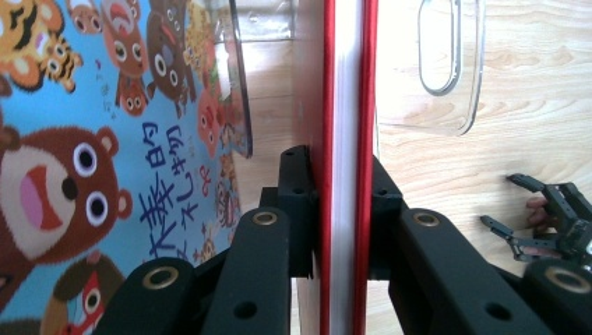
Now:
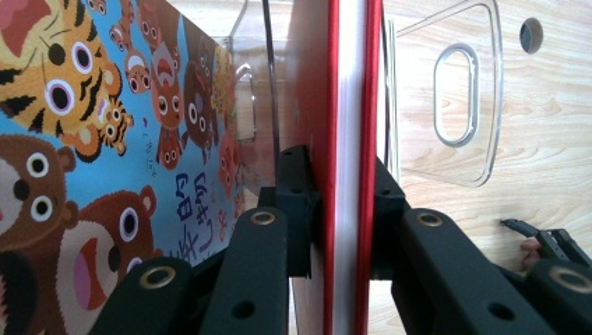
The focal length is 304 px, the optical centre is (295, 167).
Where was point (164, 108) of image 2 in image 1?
[121, 54]
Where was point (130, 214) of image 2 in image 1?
[86, 150]
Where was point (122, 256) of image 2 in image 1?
[79, 188]
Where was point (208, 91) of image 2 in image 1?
[180, 46]
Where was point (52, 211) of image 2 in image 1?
out of view
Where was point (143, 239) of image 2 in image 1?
[104, 176]
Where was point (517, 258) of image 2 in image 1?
[523, 215]
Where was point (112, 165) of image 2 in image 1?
[59, 99]
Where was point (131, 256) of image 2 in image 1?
[91, 189]
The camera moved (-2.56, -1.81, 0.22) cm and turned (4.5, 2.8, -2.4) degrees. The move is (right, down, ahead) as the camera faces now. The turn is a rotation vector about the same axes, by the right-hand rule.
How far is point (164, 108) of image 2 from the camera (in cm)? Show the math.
In image 1: (121, 54)
Lens distortion: small
With the camera's turn undone = (121, 54) rotated by (-4.5, -2.8, 2.4) degrees = (110, 70)
Disparity in x = 110 - 164 = -54 px
Pixels from centre = 110 - 295 = -185 px
Depth = (focal length * move right - pixels from centre * move ahead) / disparity = (304 * (-2.56) - (-185) * 0.22) / (-54) = (-778.24 - (-40.7)) / (-54) = -737.54 / (-54) = 13.7 cm
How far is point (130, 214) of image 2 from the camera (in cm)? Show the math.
In image 1: (86, 150)
Lens distortion: small
With the camera's turn undone = (86, 150) rotated by (-4.5, -2.8, 2.4) degrees = (64, 164)
Disparity in x = 64 - 130 = -66 px
Pixels from centre = 64 - 295 = -231 px
Depth = (focal length * move right - pixels from centre * move ahead) / disparity = (304 * (-2.56) - (-231) * 0.22) / (-66) = (-778.24 - (-50.82)) / (-66) = -727.42 / (-66) = 11.0 cm
